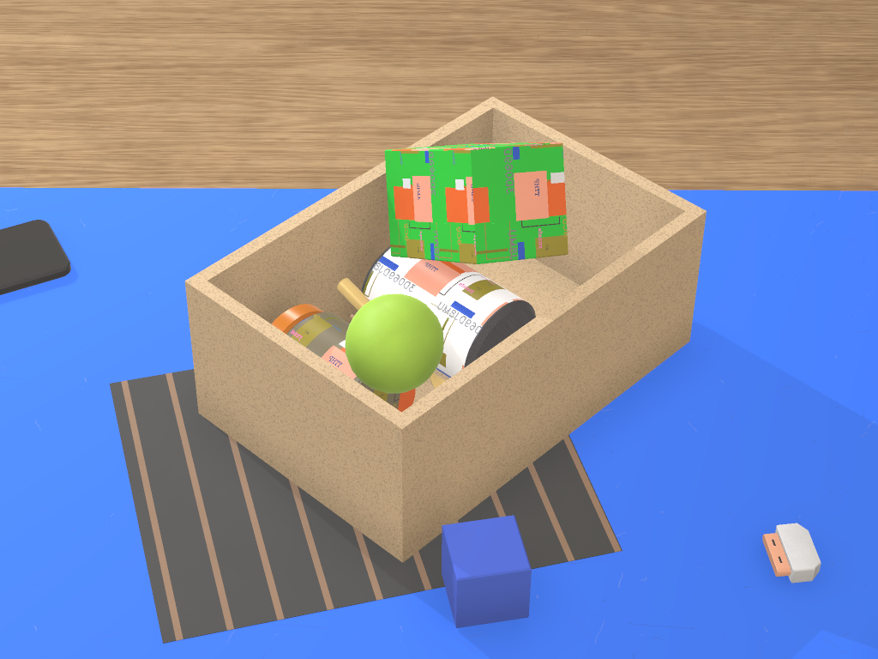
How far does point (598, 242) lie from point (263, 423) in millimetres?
294

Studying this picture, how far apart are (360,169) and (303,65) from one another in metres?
0.270

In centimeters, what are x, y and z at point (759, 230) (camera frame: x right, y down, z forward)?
(25.2, -7.8, 147.6)

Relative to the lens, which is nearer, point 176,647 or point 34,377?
point 176,647

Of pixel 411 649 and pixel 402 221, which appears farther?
pixel 402 221

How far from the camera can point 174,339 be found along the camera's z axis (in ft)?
4.504

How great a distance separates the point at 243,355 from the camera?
122.7cm

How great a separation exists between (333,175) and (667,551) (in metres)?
1.399

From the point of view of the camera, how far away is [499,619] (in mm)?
1172

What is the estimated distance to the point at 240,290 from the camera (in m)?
1.266

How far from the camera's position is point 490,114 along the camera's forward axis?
1390 millimetres

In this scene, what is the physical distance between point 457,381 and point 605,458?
6.60 inches

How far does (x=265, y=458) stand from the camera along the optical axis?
1276 mm

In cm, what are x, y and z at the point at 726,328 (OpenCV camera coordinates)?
(21.2, -0.1, 138.7)

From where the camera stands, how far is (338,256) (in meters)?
1.332

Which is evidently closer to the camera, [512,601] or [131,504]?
[512,601]

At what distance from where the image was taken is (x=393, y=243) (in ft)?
4.335
